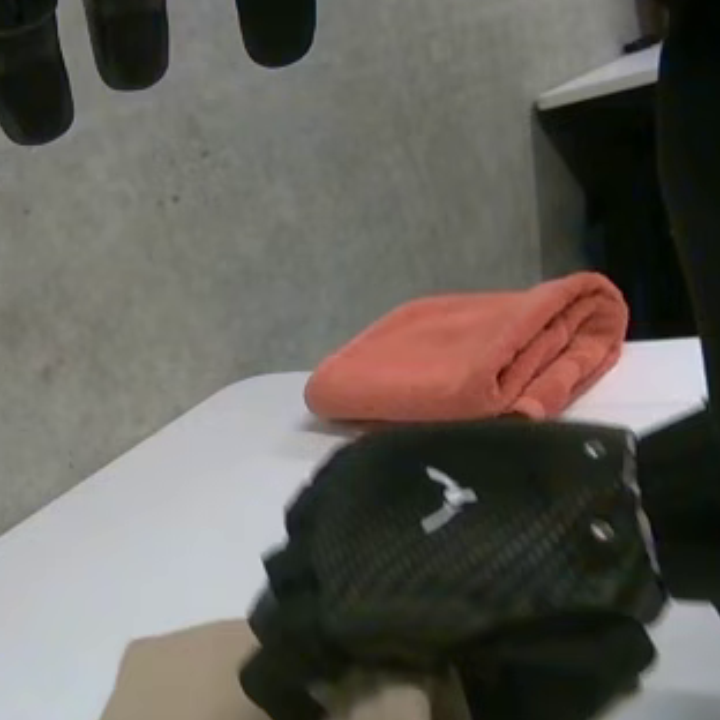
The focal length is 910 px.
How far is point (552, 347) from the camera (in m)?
0.659
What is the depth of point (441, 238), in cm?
141.3
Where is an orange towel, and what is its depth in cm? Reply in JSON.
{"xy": [471, 354], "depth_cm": 64.5}
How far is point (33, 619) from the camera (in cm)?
60.6
